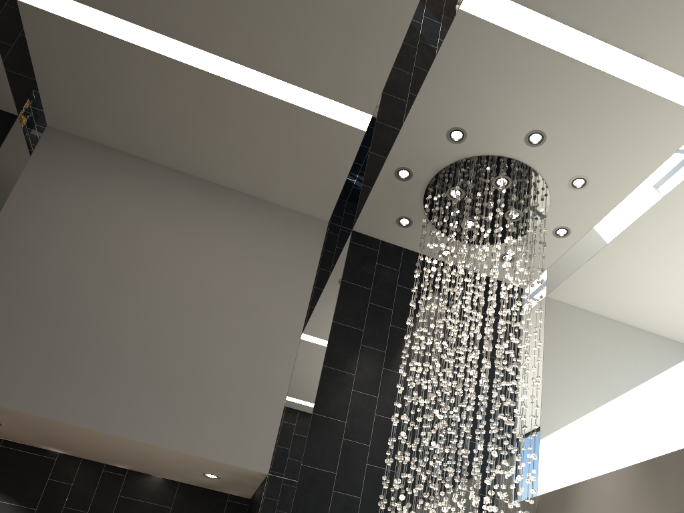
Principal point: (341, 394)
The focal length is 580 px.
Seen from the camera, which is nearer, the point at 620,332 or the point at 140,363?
the point at 140,363

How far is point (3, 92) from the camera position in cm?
593

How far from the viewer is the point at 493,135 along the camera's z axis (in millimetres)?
5342

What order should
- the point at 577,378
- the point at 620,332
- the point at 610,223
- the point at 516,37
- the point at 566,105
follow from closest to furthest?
the point at 516,37
the point at 566,105
the point at 610,223
the point at 577,378
the point at 620,332

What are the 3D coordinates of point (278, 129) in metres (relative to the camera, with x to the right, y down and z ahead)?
(-0.63, -2.64, 5.72)

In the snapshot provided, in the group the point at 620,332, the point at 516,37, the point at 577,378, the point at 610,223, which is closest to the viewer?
the point at 516,37

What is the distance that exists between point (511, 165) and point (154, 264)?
12.2 feet

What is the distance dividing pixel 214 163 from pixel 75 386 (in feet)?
9.33

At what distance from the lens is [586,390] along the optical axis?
7.02 meters

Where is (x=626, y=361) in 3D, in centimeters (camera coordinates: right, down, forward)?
(365, -42, 737)

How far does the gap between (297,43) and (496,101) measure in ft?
5.84

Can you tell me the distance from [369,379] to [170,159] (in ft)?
10.8

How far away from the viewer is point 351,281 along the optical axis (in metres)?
6.63

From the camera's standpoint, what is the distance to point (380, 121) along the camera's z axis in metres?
5.43

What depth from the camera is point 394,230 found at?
6.77 meters

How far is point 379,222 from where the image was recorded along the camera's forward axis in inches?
263

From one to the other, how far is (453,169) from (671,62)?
1.98 meters

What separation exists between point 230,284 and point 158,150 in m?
1.68

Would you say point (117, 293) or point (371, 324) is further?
point (371, 324)

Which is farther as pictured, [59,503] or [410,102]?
[59,503]

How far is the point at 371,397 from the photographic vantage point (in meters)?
6.17

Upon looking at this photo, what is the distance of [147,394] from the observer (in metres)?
5.52

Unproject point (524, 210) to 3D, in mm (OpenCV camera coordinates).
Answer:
(1713, -1726, 5400)
